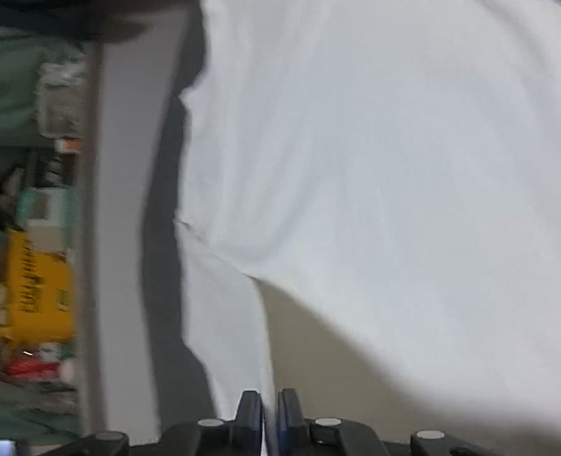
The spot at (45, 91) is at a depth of 1247 millimetres.
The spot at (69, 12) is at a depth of 1169 millimetres.
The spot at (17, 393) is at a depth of 1230 millimetres.
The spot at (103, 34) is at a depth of 1350 millimetres.
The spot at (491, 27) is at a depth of 151 millimetres.
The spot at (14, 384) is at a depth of 1234 millimetres.
